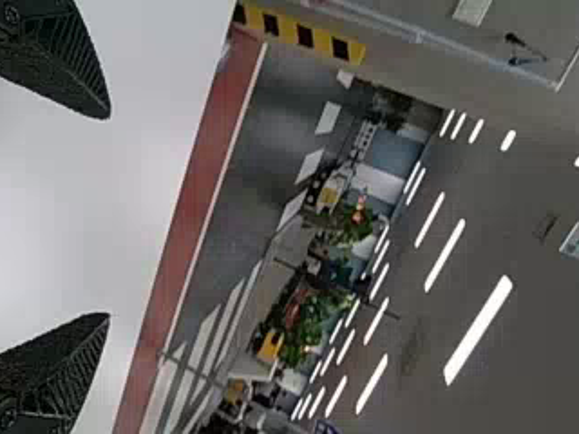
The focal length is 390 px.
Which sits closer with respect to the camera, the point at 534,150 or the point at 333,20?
the point at 333,20

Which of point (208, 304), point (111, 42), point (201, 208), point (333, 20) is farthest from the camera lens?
point (208, 304)

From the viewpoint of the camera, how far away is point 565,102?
176.2cm

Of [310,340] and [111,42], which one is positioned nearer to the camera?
[111,42]

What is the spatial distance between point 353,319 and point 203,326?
5.685 meters

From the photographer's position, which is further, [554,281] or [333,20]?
[554,281]

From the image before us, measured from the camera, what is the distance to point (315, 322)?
33.545ft

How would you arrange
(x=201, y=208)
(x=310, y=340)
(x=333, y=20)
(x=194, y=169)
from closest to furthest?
(x=333, y=20) < (x=194, y=169) < (x=201, y=208) < (x=310, y=340)

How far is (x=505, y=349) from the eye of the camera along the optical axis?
351.5 centimetres

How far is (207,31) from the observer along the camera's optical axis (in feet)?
1.525

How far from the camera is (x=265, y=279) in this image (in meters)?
7.671

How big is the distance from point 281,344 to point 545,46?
8706 mm

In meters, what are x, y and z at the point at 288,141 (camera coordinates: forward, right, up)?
(5.017, -0.021, 0.960)

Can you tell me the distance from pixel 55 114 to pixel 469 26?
76.28 inches

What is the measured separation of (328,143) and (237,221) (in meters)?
4.813

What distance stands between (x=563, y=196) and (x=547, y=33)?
2.446 m

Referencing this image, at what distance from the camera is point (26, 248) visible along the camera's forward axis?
33.0 cm

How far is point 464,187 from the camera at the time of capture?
23.096 ft

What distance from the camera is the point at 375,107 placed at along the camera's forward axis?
13.675 metres

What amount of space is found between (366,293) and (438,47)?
9093mm

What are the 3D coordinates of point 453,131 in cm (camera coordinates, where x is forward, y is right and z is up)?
(1030.9, 418.4, 221.2)

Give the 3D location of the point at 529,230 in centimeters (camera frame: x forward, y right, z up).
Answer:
(403.4, 237.7, -13.5)

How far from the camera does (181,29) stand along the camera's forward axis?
1.357 ft
